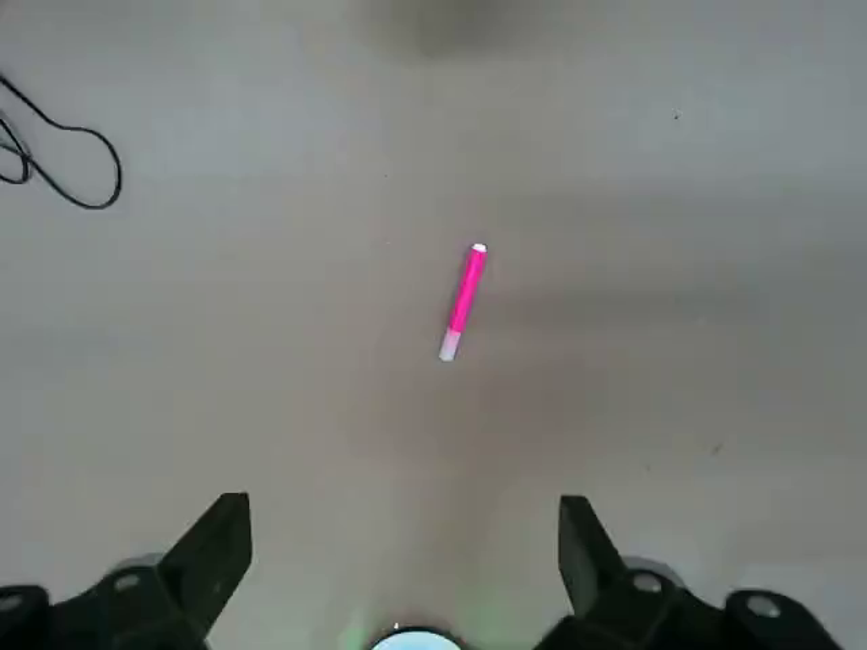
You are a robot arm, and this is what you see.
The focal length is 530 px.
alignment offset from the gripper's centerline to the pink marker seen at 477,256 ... right 45 mm and up 79 mm
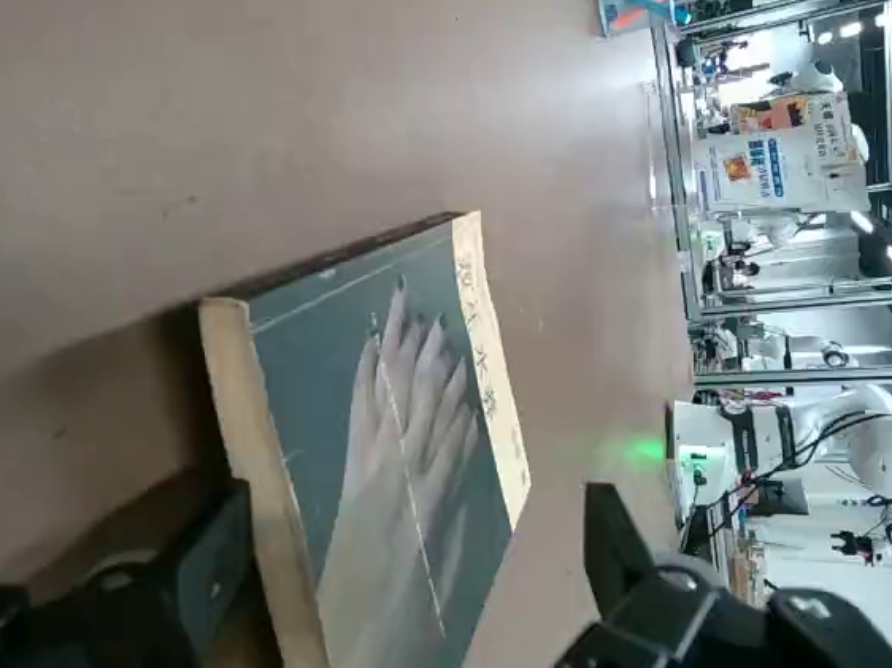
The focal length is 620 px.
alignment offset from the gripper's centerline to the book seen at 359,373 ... left 21 mm and up 23 mm
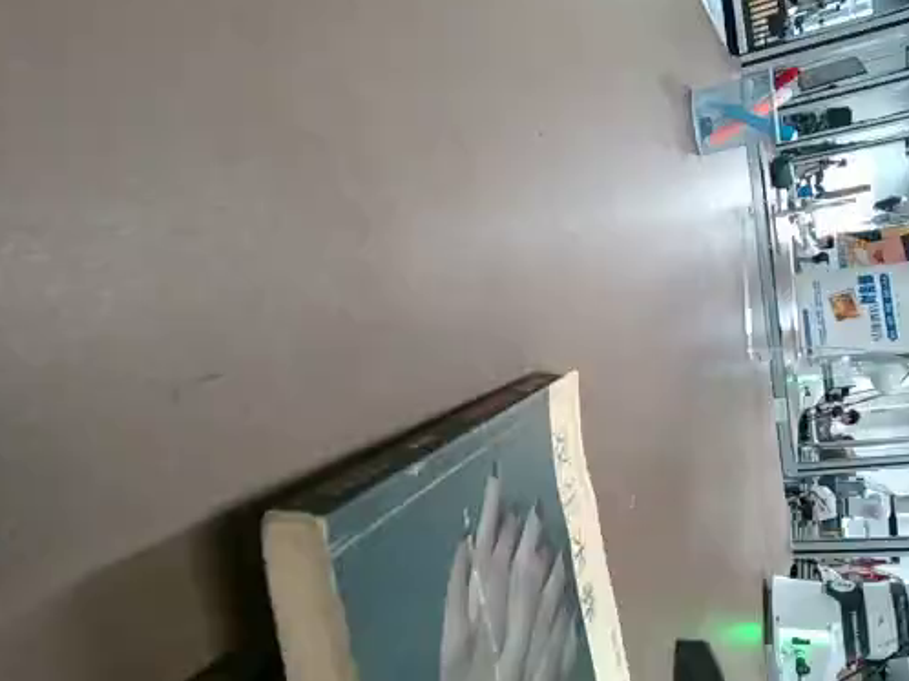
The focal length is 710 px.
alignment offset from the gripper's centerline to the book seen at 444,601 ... left 14 mm and up 9 mm
